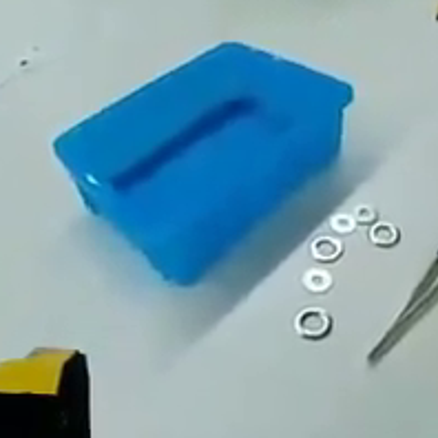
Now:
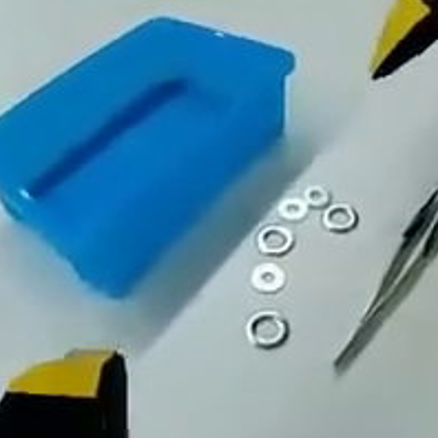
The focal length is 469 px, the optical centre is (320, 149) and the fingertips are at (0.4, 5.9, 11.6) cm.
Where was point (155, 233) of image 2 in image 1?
[223, 234]
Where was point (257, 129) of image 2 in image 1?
[315, 151]
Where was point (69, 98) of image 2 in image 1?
[151, 108]
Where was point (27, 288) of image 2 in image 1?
[101, 274]
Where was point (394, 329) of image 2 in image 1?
[425, 333]
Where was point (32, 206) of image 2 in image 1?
[112, 201]
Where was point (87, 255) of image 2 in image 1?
[162, 248]
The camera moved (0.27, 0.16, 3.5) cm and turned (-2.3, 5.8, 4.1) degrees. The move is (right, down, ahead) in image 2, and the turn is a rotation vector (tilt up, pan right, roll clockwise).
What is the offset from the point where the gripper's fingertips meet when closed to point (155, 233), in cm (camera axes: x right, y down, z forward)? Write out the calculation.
In image 1: (223, 234)
Lens distortion: too large to triangulate
Depth ≈ 21.3 cm
Right of the camera ≈ -7.9 cm
Down from the camera ≈ 4.0 cm
Offset = (right, down, depth) - fingertips = (-7.9, 4.0, 21.3) - (0.4, 5.9, 11.6) = (-8.3, -1.9, 9.7) cm
Between the fingers? no
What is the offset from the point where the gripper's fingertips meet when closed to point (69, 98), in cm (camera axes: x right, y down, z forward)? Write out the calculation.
In image 1: (151, 108)
Lens distortion: too large to triangulate
Depth ≈ 26.4 cm
Right of the camera ≈ -15.8 cm
Down from the camera ≈ -3.2 cm
Offset = (right, down, depth) - fingertips = (-15.8, -3.2, 26.4) - (0.4, 5.9, 11.6) = (-16.2, -9.1, 14.8) cm
Between the fingers? no
